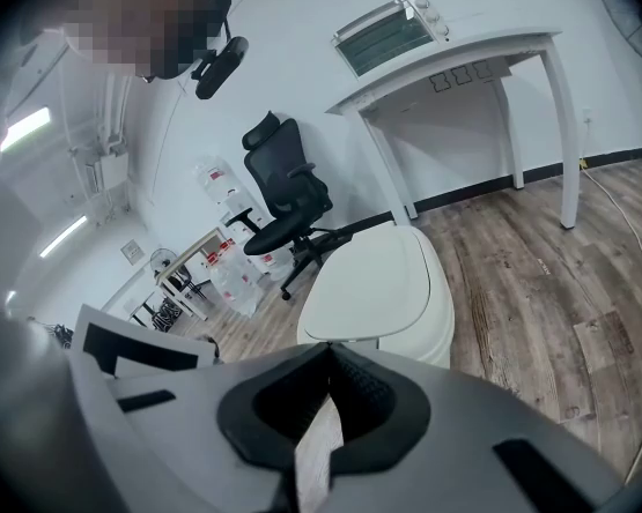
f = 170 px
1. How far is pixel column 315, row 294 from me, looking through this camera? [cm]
Close to 29 centimeters.
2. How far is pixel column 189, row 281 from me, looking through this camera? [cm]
Close to 255 centimeters.
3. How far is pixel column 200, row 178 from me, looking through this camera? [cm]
Close to 134 centimeters.
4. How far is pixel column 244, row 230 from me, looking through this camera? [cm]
Close to 137 centimeters.
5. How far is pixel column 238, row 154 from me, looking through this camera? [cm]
Close to 132 centimeters.
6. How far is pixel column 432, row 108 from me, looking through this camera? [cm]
Close to 67 centimeters.
